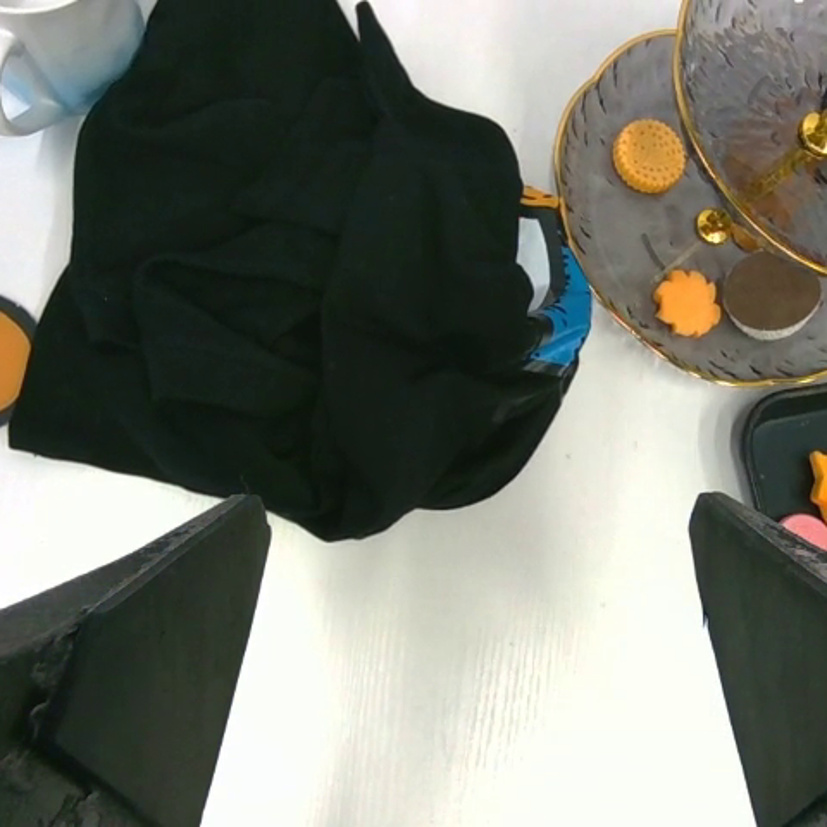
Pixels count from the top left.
If a printed copy of the photo were rotated by 180 degrees once, where would the round cookie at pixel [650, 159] be, left or right?
left
To get rid of the round cookie with a single half-width crop, which side should I cut away, right or left?
right
In the camera's view, which direction should the gripper travel to get farther from the white mug, right or left?
right
To get the white mug farther from the gripper, should someone slide it left or right in the camera image?
left
